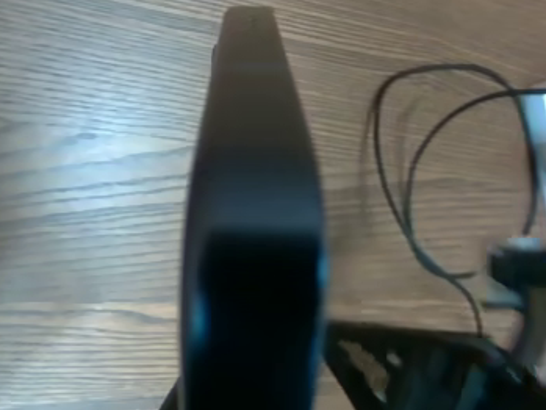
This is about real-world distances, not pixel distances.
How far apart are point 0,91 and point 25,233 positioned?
94 mm

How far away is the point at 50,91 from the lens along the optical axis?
325 mm

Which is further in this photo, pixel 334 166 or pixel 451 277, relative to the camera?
pixel 451 277

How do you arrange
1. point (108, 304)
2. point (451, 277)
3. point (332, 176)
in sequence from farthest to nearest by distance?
point (451, 277) > point (332, 176) > point (108, 304)

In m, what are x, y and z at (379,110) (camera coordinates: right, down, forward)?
(0.091, -0.082, 0.461)

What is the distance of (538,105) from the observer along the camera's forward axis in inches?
21.23

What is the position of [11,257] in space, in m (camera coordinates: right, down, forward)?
(-0.174, 0.035, 0.319)

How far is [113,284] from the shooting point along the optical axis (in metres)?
0.354

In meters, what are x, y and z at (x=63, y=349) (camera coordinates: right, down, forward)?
(-0.147, 0.102, 0.339)

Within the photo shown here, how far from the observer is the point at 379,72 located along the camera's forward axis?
1.512ft

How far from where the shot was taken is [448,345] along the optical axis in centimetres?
27.4

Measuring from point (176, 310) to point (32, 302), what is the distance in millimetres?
105

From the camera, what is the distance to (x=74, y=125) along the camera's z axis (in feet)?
1.096

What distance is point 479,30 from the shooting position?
517 millimetres

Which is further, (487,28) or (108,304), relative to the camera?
(487,28)

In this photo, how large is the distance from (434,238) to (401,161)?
3.35 inches

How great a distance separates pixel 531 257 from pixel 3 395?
335 mm

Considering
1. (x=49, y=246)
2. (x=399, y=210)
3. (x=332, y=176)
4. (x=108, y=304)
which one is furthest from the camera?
(x=399, y=210)

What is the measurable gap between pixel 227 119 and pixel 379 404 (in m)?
0.259

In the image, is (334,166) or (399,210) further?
(399,210)

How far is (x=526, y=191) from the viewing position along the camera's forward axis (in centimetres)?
56.8

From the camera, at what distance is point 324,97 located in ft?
1.423
